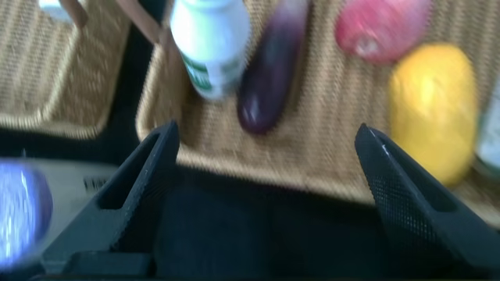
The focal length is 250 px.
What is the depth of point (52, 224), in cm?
15.7
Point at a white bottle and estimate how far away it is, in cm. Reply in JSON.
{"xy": [211, 26], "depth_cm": 13.8}
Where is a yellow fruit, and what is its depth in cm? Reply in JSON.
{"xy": [434, 112], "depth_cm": 18.7}
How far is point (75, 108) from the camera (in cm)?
22.6
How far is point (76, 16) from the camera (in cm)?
19.8
